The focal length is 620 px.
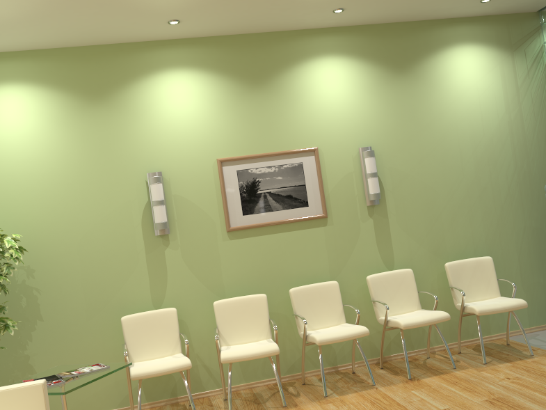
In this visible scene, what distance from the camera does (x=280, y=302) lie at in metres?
5.90

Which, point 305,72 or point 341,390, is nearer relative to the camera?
point 341,390

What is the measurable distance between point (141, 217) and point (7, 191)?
1.18 m

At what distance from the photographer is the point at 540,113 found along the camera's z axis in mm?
6532

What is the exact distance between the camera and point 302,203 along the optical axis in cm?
598

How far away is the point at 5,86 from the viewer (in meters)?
5.51

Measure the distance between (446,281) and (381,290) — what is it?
810 millimetres

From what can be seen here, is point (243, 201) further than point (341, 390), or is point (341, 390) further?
point (243, 201)

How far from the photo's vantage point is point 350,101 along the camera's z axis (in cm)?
613

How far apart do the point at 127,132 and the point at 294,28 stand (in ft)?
6.22

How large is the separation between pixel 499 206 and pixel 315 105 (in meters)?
2.21

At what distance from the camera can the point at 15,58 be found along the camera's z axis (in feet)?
18.2

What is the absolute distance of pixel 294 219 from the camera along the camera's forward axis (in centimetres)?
594

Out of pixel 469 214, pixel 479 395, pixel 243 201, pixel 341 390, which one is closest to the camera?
pixel 479 395

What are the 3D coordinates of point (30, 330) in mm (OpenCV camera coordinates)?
(-2135, 1108, 5458)

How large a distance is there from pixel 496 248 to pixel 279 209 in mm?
2327

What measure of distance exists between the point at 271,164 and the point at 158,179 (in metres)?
1.09

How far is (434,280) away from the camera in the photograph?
6.21 m

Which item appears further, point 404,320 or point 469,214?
point 469,214

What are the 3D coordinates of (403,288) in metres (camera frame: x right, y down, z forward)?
(1.26, 0.81, 5.94)

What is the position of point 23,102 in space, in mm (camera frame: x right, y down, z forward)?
(-2225, -914, 5535)

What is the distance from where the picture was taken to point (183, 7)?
16.5 ft

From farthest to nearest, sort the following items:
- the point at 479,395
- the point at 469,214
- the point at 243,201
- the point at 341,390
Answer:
the point at 469,214 → the point at 243,201 → the point at 341,390 → the point at 479,395
